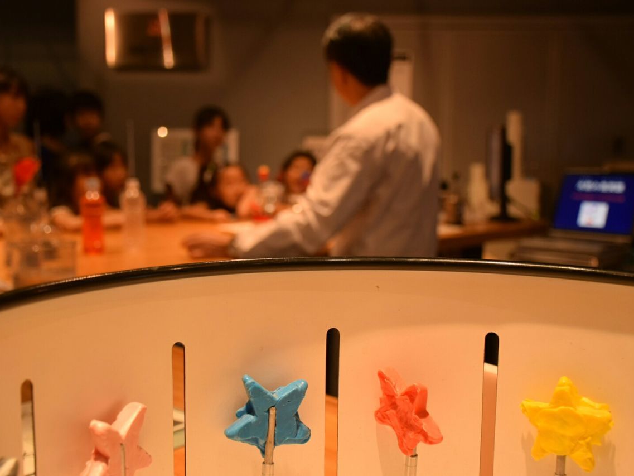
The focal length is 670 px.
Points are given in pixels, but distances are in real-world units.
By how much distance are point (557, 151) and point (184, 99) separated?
2.95 metres

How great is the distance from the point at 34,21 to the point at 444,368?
616cm

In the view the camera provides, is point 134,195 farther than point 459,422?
Yes

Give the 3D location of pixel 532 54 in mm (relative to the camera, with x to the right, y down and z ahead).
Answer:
(1678, -1427, 5249)

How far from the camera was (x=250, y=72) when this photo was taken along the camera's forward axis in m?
5.20

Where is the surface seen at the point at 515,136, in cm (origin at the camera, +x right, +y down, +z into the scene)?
(109, -55, 370)

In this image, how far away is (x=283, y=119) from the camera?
525cm

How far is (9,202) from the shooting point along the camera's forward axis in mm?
2153

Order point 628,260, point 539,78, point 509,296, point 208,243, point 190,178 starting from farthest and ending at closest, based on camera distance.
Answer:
point 539,78, point 190,178, point 628,260, point 208,243, point 509,296

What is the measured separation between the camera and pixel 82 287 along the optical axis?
1.76 feet

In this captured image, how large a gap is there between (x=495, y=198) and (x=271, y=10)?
2.64m

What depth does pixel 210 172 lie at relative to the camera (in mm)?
3826

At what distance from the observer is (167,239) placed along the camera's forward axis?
242 centimetres

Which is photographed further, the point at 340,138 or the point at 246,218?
the point at 246,218

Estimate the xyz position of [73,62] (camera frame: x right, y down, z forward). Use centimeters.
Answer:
(-216, -156, 593)

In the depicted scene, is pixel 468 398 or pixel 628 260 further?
pixel 628 260

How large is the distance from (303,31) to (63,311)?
4.93 meters

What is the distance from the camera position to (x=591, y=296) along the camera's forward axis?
0.64m

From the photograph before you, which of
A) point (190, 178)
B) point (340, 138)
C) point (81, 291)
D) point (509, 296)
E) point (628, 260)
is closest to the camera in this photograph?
point (81, 291)

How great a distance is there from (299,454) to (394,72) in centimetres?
482

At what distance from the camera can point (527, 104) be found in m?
5.28

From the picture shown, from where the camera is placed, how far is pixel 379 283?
68 cm

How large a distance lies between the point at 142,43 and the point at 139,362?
4.92m
